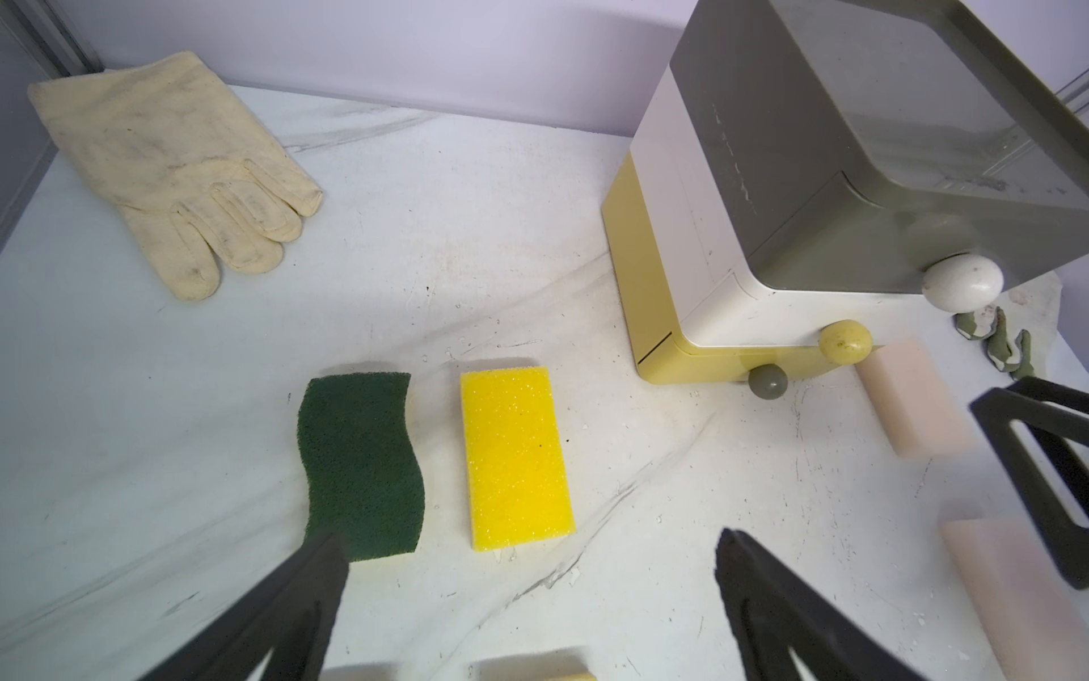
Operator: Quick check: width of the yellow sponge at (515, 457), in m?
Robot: ~0.068 m.
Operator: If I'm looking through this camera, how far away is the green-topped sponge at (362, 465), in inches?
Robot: ~9.6 in.
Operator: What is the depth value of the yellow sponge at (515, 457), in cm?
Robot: ~27.1 cm.
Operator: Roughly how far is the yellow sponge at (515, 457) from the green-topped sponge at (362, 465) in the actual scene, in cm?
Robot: ~10.0 cm.
